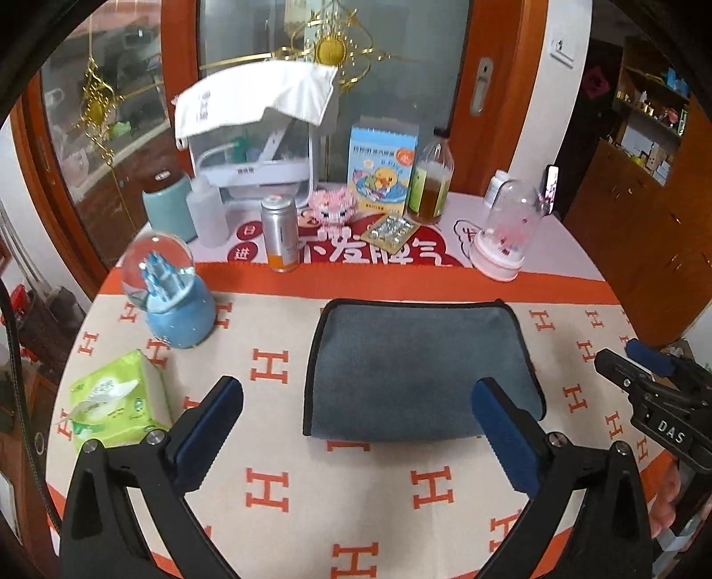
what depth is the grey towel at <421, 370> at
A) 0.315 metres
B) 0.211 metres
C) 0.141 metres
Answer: A
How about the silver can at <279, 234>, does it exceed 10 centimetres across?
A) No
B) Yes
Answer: A
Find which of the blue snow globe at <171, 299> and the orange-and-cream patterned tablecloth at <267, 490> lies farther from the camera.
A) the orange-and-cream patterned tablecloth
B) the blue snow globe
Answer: B
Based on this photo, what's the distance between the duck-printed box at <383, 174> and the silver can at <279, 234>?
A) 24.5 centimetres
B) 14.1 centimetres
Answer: A
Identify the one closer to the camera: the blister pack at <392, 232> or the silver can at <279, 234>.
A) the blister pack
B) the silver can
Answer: B
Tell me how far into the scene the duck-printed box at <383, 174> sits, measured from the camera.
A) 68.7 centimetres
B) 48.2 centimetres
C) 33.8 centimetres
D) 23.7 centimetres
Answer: B
